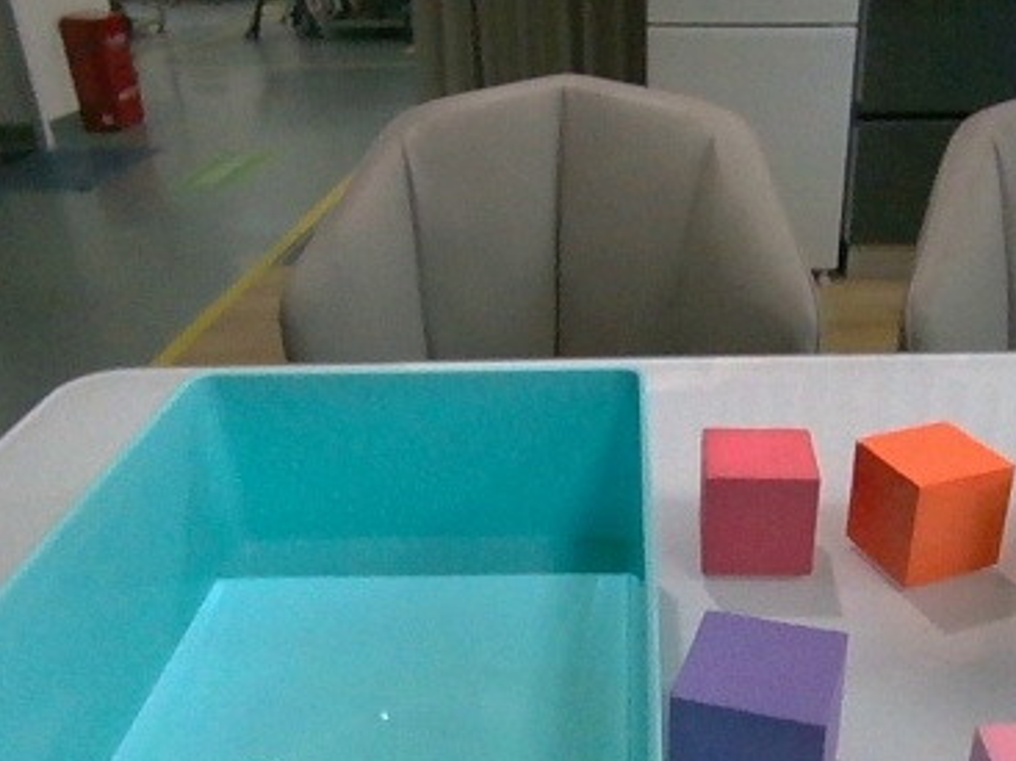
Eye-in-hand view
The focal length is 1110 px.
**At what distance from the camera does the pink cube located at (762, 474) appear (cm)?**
56.1cm

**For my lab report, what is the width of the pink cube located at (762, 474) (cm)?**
5.9cm

